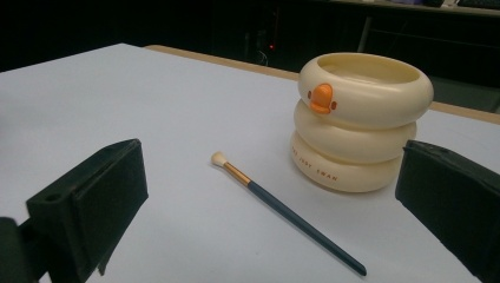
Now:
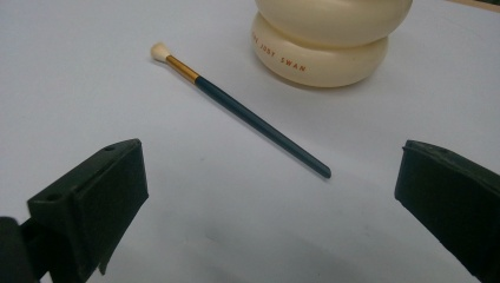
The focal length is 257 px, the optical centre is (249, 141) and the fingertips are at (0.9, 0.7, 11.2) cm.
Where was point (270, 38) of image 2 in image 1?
[307, 153]
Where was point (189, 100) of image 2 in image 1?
[243, 201]
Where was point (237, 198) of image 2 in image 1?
out of view
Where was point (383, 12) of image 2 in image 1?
[394, 140]
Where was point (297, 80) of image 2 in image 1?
[330, 186]
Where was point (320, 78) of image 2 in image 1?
[348, 185]
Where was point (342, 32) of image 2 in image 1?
[364, 154]
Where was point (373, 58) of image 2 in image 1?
[391, 171]
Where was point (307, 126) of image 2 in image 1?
[341, 227]
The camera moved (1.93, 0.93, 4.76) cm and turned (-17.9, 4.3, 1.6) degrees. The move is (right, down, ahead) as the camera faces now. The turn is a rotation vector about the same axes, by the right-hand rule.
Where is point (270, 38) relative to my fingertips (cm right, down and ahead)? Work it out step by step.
In image 1: (307, 153)
Lens distortion: small
With the camera's turn undone = (307, 153) rotated by (17.9, -4.3, -1.6) degrees = (288, 70)
Parallax in y = 70 - 38 = 32 px
Pixels from centre = 70 - 141 = -71 px
Depth = (focal length * move down - pixels from centre * move ahead) / parallax = (257 * 0.93 - (-71) * 4.76) / 32 = (239.01 - (-337.96)) / 32 = 576.97 / 32 = 18.0 cm
Right of the camera = (x - centre x) * depth / focal length = (270 - 249) * 18.0 / 257 = 1.5 cm
Down from the camera = (y - centre y) * depth / focal length = (38 - 141) * 18.0 / 257 = -7.2 cm
From the fingertips = (right, down, depth) - fingertips = (1.5, -7.2, 18.0) - (0.9, 0.7, 11.2) = (0.6, -7.9, 6.8) cm
If I closed now, would that point be between the fingertips? no
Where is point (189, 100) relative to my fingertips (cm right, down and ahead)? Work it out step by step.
In image 1: (243, 201)
Lens distortion: small
With the camera's turn undone = (243, 201) rotated by (17.9, -4.3, -1.6) degrees = (224, 120)
Parallax in x = 224 - 189 = 35 px
Pixels from centre = 224 - 249 = -25 px
Depth = (focal length * move right - pixels from centre * move ahead) / parallax = (257 * 1.93 - (-25) * 4.76) / 35 = (496.01 - (-119)) / 35 = 615.01 / 35 = 17.6 cm
Right of the camera = (x - centre x) * depth / focal length = (189 - 249) * 17.6 / 257 = -4.1 cm
Down from the camera = (y - centre y) * depth / focal length = (100 - 141) * 17.6 / 257 = -2.8 cm
From the fingertips = (right, down, depth) - fingertips = (-4.1, -2.8, 17.6) - (0.9, 0.7, 11.2) = (-5.0, -3.5, 6.4) cm
If I closed now, would that point be between the fingertips? no
